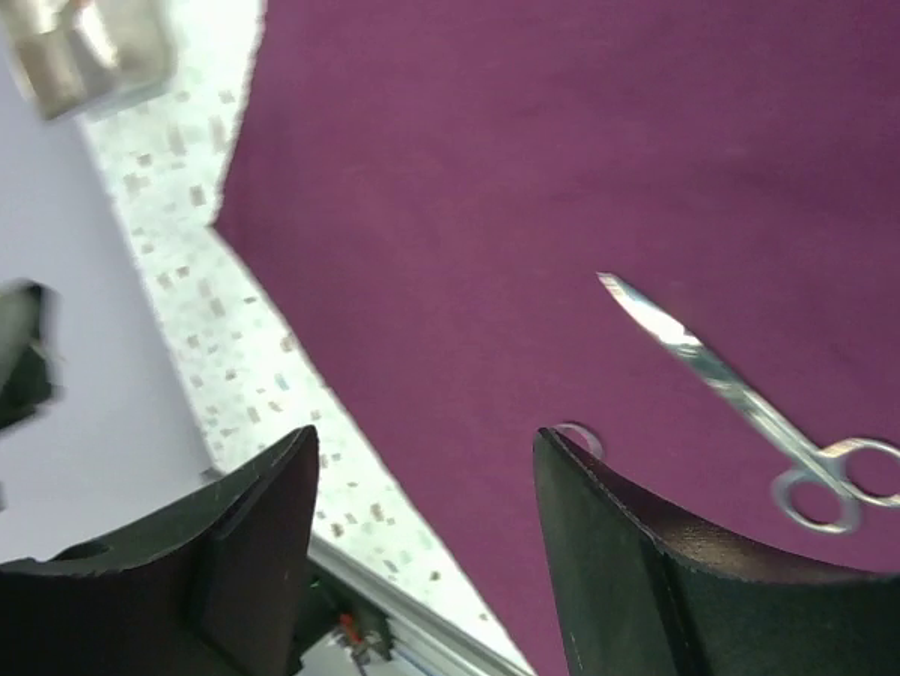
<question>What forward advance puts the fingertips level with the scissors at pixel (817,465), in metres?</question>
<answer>0.034 metres</answer>
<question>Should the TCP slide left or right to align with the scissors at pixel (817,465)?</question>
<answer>right</answer>
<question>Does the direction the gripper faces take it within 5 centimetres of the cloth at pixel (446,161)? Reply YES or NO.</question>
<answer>YES</answer>
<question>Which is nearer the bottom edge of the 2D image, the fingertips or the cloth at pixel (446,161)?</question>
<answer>the fingertips</answer>
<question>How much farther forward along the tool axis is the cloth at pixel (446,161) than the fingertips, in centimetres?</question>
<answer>18.6 centimetres</answer>
